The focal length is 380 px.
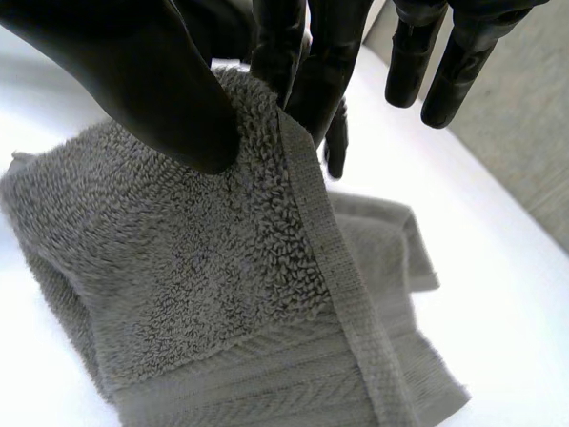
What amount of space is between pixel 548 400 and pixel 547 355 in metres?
0.061

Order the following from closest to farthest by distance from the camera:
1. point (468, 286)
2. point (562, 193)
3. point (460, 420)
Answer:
point (460, 420), point (468, 286), point (562, 193)

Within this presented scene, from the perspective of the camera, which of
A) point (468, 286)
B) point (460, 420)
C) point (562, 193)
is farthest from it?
point (562, 193)

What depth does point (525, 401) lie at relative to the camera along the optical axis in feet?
1.127

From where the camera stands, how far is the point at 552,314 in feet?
1.505

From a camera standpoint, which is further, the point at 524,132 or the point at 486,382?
the point at 524,132

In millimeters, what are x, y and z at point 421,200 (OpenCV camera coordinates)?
(186, -17, 506)

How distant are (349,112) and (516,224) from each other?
12.59 inches

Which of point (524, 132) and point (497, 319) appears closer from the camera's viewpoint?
point (497, 319)

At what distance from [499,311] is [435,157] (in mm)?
295

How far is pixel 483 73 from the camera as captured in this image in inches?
27.55

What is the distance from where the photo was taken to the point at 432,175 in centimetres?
57.5

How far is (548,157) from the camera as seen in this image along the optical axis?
615 mm

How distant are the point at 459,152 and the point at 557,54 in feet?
0.687

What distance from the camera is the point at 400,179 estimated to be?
521 mm

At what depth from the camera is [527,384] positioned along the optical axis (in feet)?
1.180

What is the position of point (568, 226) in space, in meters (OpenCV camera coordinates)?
(0.458, 0.021, 0.595)

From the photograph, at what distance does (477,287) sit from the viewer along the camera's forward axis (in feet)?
1.403

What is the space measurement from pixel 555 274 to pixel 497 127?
29.1cm

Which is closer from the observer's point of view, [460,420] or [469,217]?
[460,420]

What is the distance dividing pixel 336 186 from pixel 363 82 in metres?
0.380

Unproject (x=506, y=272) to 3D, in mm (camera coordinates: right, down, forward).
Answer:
(285, 75, 476)

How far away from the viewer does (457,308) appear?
389mm
